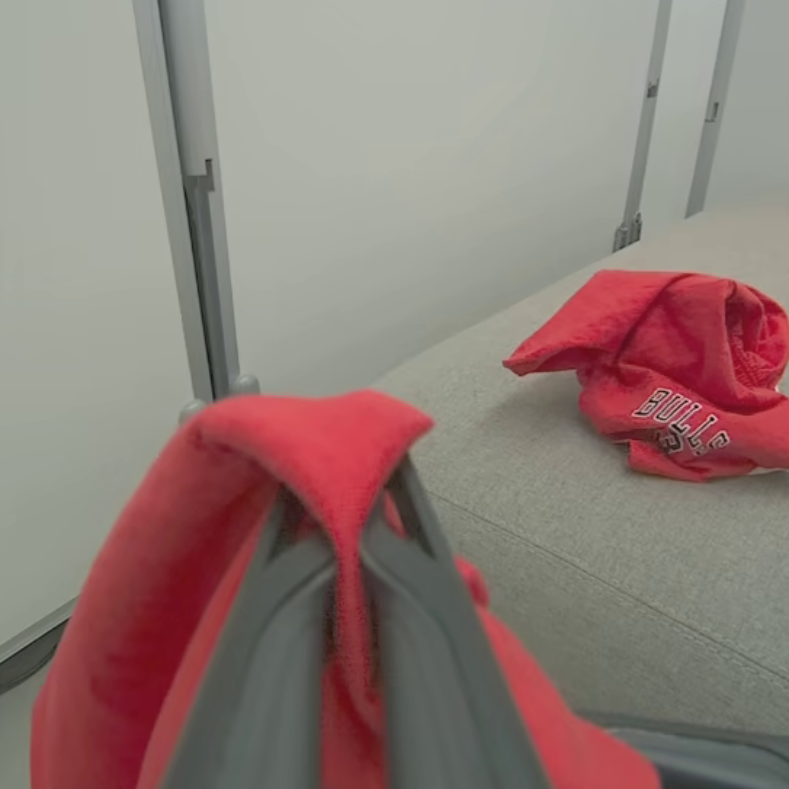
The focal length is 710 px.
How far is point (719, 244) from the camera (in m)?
0.852
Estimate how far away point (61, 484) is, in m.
0.713
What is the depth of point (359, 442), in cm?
8.6
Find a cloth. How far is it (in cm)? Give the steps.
Location: (674, 343)
Edge pixels: (662, 474), (670, 274)
Span in the image = sqrt((670 - 662)^2 + (474 - 274)^2) = 200 px
True span: about 13.5 cm
Depth = focal length * true span / span in the image = 710 * 13.5 / 200 = 47.9 cm
